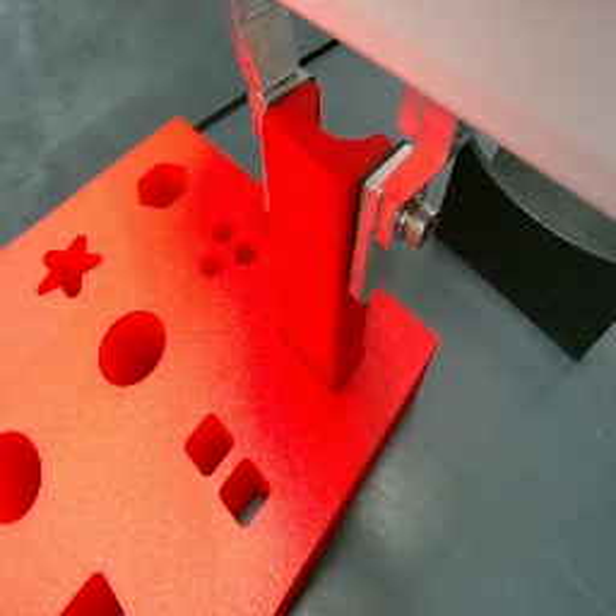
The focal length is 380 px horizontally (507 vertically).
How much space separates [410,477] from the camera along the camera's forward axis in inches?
8.43

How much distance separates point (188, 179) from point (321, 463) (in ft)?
0.540

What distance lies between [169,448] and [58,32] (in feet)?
0.913

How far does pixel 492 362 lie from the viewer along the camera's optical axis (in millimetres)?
244

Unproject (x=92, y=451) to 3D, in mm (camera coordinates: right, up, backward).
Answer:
(-96, -49, -172)

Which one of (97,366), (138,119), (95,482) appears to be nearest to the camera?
(95,482)

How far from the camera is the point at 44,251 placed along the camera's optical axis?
0.737ft

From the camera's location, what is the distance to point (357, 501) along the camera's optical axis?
0.209 meters

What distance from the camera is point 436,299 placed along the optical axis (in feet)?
0.873

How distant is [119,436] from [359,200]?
138mm

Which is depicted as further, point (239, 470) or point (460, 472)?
point (460, 472)

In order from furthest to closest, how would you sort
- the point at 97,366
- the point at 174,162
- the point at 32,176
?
the point at 32,176
the point at 174,162
the point at 97,366

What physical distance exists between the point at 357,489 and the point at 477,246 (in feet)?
0.518

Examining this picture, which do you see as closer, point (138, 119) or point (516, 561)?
point (516, 561)

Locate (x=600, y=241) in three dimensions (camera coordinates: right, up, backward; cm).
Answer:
(22.1, 3.8, -27.5)

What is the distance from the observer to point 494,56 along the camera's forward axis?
6.0 centimetres

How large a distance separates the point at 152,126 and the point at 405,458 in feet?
0.958

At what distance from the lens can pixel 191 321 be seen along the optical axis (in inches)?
7.95

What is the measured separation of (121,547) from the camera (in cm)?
15.5

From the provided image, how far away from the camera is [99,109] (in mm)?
313

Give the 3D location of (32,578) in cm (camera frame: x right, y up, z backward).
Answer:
(-10.8, -8.1, -15.0)

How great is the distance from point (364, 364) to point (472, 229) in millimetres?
131

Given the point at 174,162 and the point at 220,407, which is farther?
the point at 174,162
